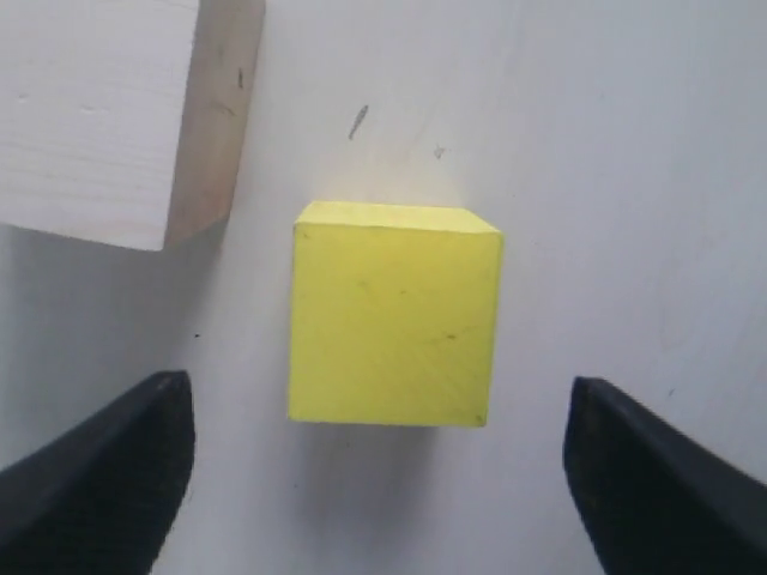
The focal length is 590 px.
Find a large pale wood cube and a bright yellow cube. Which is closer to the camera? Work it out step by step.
Large pale wood cube: pixel (126, 92), depth: about 13.8 cm
Bright yellow cube: pixel (396, 282), depth: about 16.8 cm
Comparison: 13.8 < 16.8
Closer to the camera: large pale wood cube
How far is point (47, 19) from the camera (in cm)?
13.4
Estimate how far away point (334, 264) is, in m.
0.17
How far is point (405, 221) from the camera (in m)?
0.18
